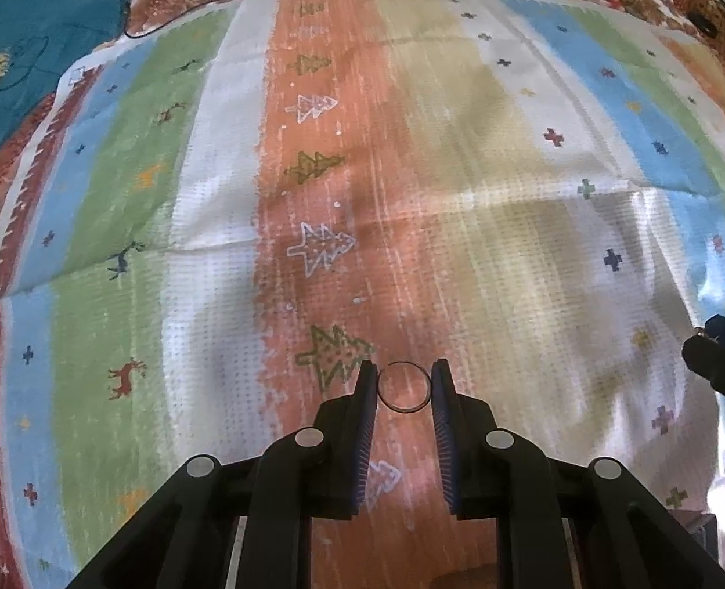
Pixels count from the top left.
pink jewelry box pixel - no pink jewelry box in this image
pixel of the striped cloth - <514, 147>
